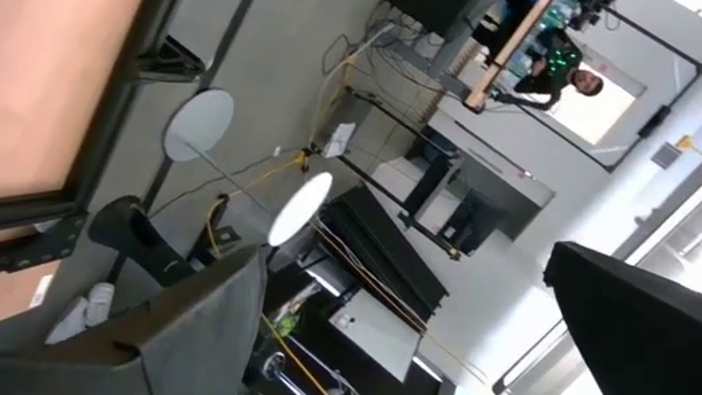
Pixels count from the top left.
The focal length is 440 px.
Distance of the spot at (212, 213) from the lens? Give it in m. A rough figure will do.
2.8m
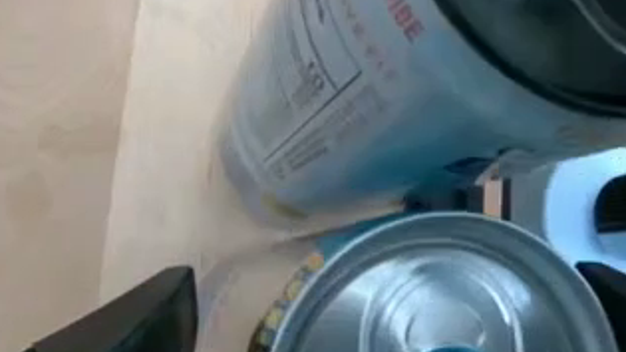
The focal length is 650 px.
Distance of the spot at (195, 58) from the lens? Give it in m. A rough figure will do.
0.2m
